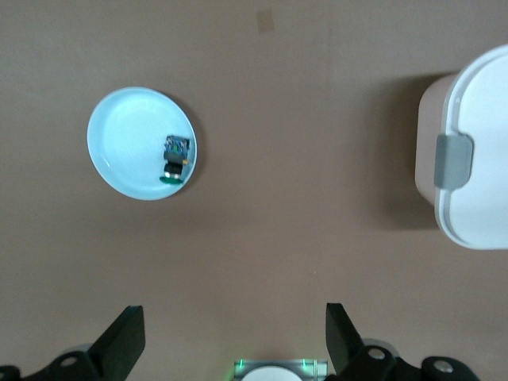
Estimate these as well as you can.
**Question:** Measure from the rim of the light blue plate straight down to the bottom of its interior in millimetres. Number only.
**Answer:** 17

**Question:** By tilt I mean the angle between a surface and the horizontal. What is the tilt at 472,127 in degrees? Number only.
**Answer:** 0

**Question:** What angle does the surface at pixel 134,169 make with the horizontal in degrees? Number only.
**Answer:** 1

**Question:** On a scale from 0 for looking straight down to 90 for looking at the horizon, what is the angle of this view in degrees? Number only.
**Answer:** 18

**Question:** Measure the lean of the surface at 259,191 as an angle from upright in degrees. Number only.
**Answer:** 90

